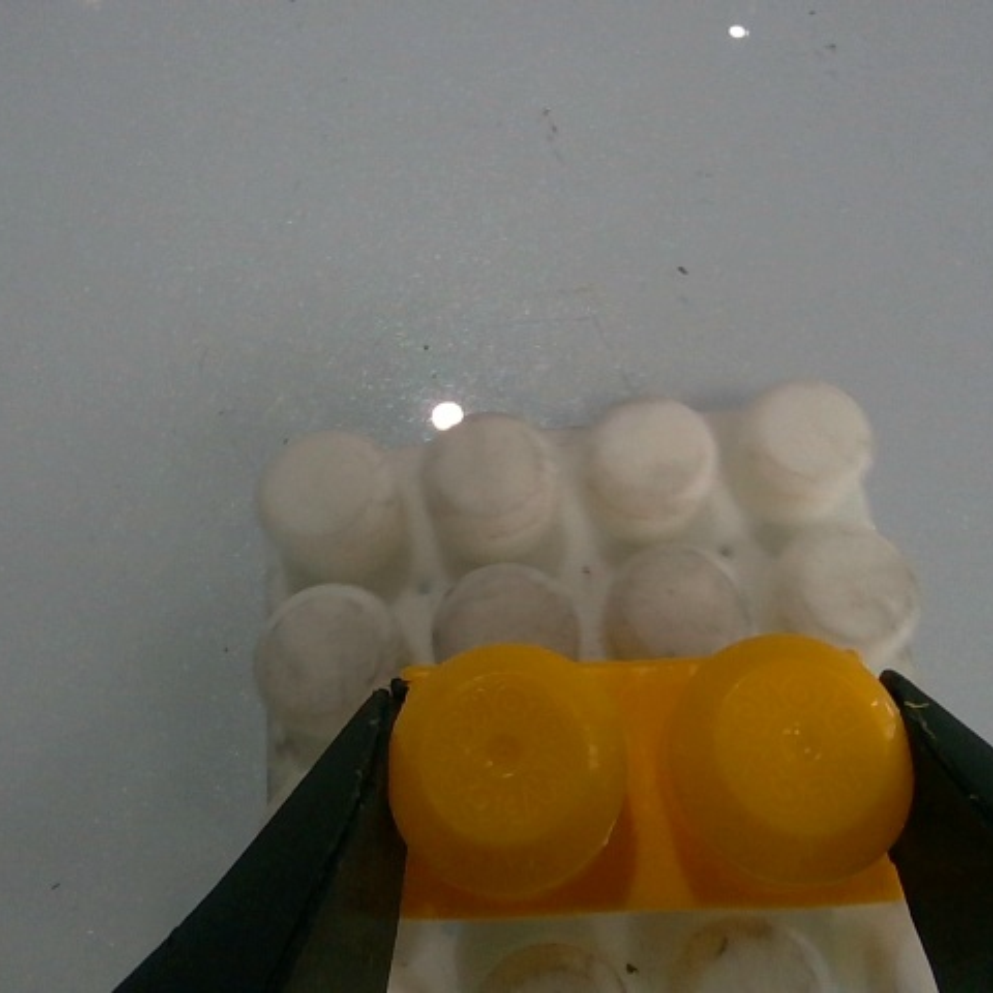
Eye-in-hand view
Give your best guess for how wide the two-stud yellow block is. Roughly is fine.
Around 1 inch across.
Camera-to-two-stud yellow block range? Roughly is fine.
I'd estimate 3 inches.
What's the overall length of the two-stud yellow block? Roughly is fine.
I'd say 2 inches.
